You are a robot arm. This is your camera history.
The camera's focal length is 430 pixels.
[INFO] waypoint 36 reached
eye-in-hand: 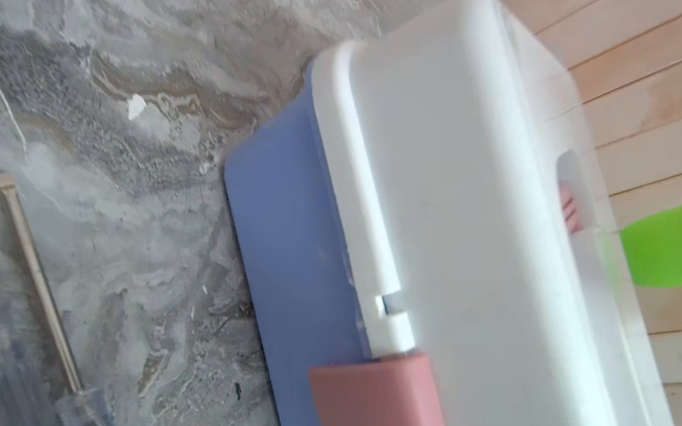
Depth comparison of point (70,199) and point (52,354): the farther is point (70,199).
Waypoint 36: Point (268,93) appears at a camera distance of 25.7 centimeters.
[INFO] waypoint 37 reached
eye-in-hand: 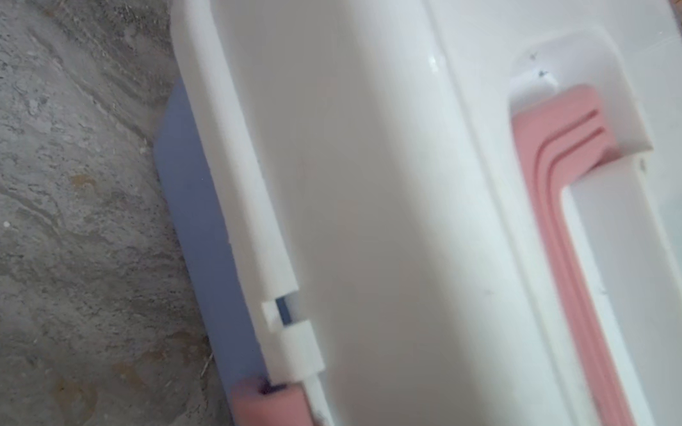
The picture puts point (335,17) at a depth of 8.5 centimeters.
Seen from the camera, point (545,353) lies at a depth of 7.5 centimeters.
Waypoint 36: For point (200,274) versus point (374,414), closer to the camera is point (374,414).
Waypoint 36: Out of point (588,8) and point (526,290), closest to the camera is point (526,290).
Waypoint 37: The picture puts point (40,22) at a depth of 16.5 centimeters.
